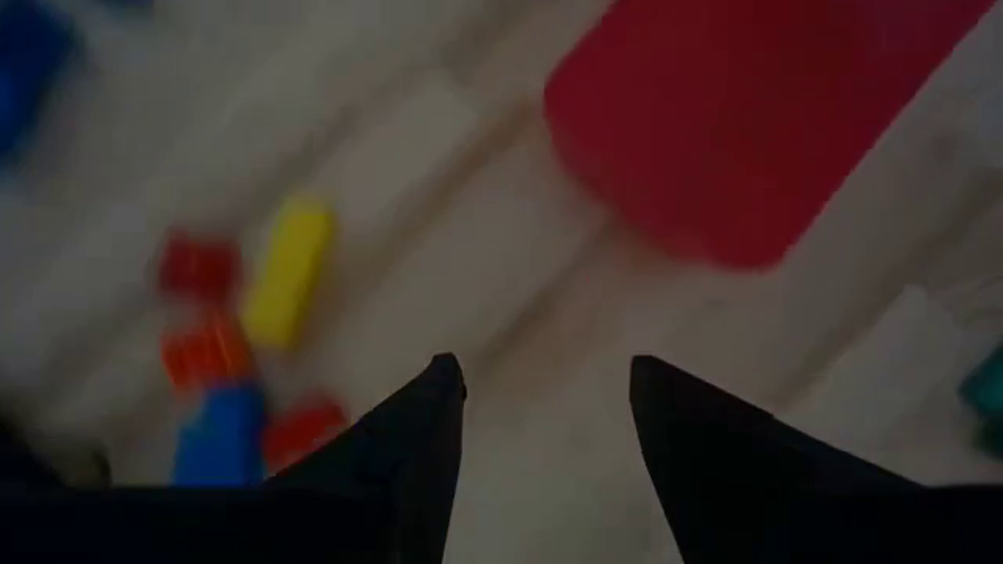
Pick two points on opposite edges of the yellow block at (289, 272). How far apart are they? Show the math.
Physical size ≈ 2.6 cm
Endpoints: (263, 264), (313, 281)
Size in the image = √((313 − 263)² + (281 − 264)²) = 53 px
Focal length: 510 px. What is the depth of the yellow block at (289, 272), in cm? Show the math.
Distance = focal length × physical size ÷ size in the image = 510 × 2.6 ÷ 53 = 25.0 cm
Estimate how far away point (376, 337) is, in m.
0.276
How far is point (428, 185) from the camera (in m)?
0.278
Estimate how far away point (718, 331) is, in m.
0.276
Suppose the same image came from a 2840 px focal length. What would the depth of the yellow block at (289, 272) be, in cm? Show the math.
Distance = focal length × physical size ÷ size in the image = 2840 × 2.6 ÷ 53 = 139.3 cm
